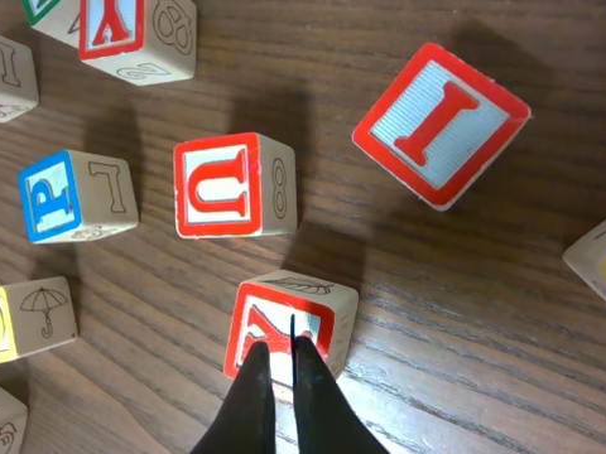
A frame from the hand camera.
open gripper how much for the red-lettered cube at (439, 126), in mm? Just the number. 30
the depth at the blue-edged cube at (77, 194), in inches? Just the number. 5.8
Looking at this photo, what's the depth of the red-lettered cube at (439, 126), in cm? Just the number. 9.8
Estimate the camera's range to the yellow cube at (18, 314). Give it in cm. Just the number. 16.6
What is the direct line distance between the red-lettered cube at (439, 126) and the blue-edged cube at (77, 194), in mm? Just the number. 121
